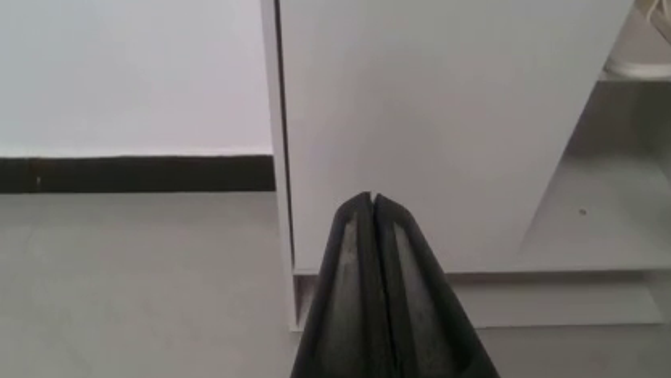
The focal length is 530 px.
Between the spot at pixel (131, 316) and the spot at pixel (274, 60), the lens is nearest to the spot at pixel (274, 60).
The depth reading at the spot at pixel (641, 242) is 595 millimetres.
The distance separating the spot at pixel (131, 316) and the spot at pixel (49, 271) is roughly 142 millimetres.
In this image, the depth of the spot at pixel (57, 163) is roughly 742 millimetres.
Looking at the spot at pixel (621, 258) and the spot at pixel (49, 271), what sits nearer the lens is the spot at pixel (621, 258).
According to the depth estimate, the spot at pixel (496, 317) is 663 millimetres from the camera.
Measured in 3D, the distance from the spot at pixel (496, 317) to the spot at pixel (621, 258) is 165 millimetres.
